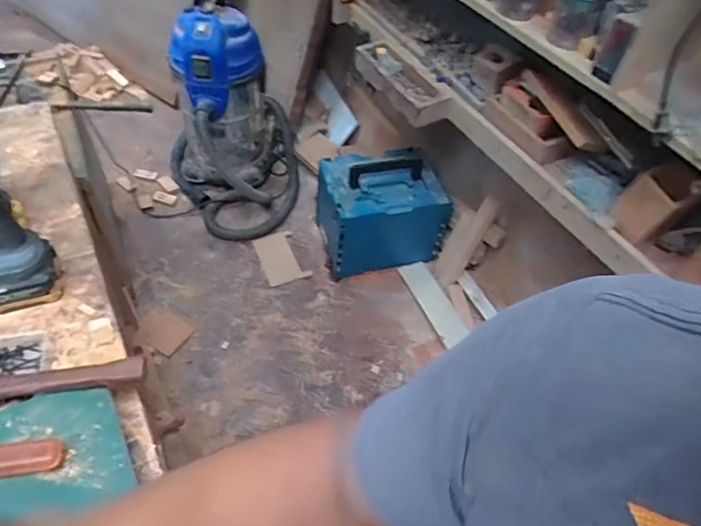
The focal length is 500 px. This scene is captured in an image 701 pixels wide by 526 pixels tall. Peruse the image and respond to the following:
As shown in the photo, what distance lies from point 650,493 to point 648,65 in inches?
35.52

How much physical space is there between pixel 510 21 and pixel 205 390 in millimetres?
1227

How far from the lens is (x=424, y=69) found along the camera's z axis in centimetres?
138.0

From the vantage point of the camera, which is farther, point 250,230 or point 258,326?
point 250,230

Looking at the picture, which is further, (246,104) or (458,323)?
(246,104)

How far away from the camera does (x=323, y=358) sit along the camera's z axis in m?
1.600

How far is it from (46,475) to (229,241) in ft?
4.595

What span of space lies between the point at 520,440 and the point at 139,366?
460 millimetres

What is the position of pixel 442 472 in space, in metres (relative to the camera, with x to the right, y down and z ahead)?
(0.047, 0.106, 0.253)

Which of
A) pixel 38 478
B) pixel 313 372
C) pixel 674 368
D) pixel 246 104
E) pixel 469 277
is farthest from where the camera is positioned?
pixel 246 104

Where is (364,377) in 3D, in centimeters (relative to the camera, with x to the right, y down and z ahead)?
(4.3, 36.1, 158.3)

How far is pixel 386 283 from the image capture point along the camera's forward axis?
177.9 cm

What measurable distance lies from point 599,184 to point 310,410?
983mm

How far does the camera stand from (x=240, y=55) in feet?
5.633

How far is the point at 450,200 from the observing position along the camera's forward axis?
1.661 m

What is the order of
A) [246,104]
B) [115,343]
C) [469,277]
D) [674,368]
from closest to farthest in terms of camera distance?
[674,368] < [115,343] < [469,277] < [246,104]

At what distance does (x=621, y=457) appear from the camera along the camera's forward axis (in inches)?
7.09

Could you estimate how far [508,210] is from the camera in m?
1.628

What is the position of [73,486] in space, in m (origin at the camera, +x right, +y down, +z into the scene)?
(-0.269, 0.217, 0.488)

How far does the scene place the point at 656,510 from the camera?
16.8 cm

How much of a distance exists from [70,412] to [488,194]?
1352 millimetres

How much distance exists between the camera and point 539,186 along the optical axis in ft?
3.737

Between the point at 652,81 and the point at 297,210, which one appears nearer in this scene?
the point at 652,81
